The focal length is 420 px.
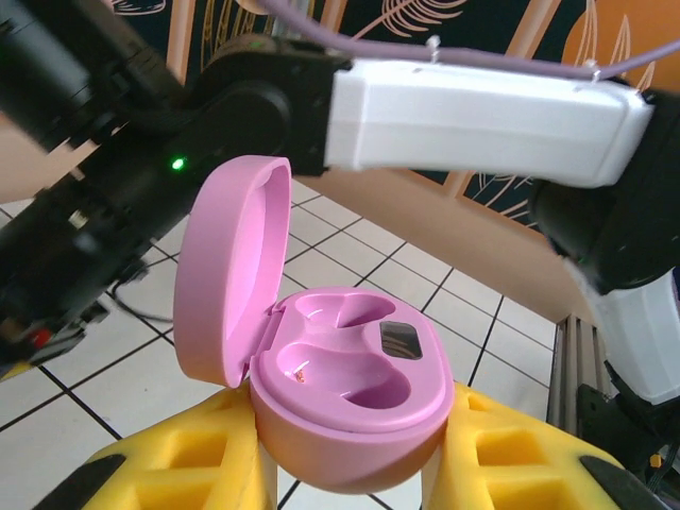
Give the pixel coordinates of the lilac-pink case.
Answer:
(351, 394)

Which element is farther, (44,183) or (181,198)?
(44,183)

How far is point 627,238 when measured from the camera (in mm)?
254

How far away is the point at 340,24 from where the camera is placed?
797 mm

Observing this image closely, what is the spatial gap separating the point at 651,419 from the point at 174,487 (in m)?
0.514

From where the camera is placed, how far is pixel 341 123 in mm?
204

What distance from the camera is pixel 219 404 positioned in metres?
0.078

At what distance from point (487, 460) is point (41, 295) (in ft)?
0.698

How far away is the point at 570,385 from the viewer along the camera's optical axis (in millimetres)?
588

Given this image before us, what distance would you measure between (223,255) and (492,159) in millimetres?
209

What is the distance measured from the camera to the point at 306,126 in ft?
0.665

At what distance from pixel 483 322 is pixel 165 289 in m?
0.466

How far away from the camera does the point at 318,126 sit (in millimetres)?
203

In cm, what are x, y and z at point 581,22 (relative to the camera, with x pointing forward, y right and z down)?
(63.5, 37.2, -35.8)

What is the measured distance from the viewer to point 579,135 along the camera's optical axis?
0.763ft

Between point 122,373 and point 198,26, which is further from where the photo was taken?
point 198,26

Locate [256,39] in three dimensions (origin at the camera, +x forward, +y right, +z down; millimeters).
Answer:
(210, -41, -109)

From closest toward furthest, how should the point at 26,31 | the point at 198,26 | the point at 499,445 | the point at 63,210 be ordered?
1. the point at 499,445
2. the point at 26,31
3. the point at 63,210
4. the point at 198,26
